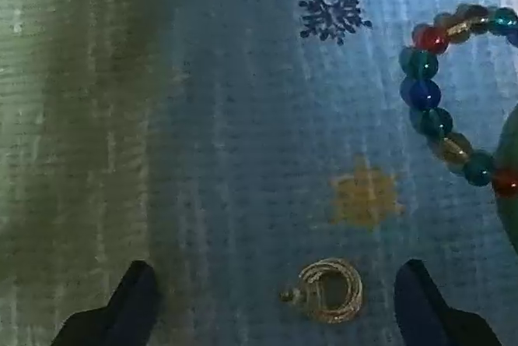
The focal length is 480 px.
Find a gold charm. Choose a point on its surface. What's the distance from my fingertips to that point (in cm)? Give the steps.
Where the fingertips would meet: pixel (274, 277), depth ~ 13.1 cm
Gold charm: pixel (308, 294), depth ~ 12.8 cm
Forward = object depth - fingertip depth = 12.8 - 13.1 = -0.3 cm
Right of the fingertips ~ 0.9 cm
Down from the fingertips ~ 0.4 cm
Total distance = sqrt(forward**2 + right**2 + down**2) = sqrt((-0.3)**2 + 0.9**2 + 0.4**2) = 1.0 cm
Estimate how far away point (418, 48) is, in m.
0.142
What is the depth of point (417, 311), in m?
0.101
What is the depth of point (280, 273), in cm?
13.0
